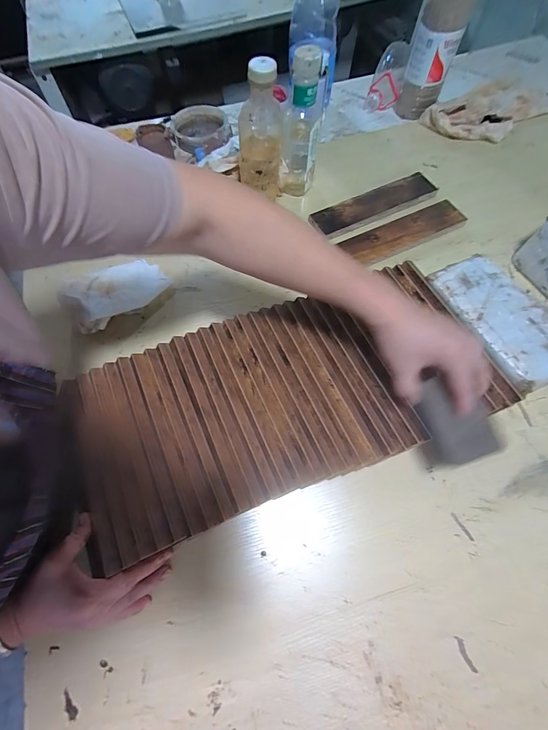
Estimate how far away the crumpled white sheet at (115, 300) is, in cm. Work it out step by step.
Edges: (76, 322), (167, 276)
Physical span ≈ 17.1 cm
Apparent span = √((167 − 76)² + (322 − 276)²) = 102 px
Focal length ≈ 310 px
Depth = focal length × physical span / apparent span = 310 × 17.1 / 102 = 52.0 cm
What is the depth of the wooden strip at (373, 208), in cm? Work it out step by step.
Edges: (315, 228), (430, 181)
Physical span ≈ 23.3 cm
Apparent span = √((430 − 315)² + (228 − 181)²) = 124 px
Depth = focal length × physical span / apparent span = 310 × 23.3 / 124 = 58.2 cm
